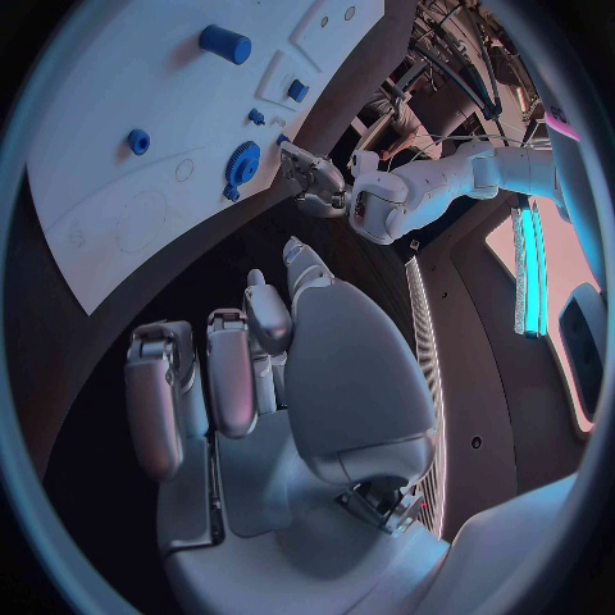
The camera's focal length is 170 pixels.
- Do you think point (440, 242) or point (155, 295) is closer to the camera? Reply in plain English.
- It looks like point (155, 295) is nearer.
- What distance separates point (241, 132) from the camera? Answer in m. Reply in plain English.
- Around 0.170 m.
- Depth check: which is nearer the camera, point (428, 235) or point (185, 163)? Reply in plain English.
- It's point (185, 163).
- How far off is point (447, 265) from whoever took this picture? Answer in m. Reply in plain English.
- The camera is 1.736 m from point (447, 265).
- Say the depth of point (223, 215). Answer in m. Reply in plain English.
- 0.307 m or so.
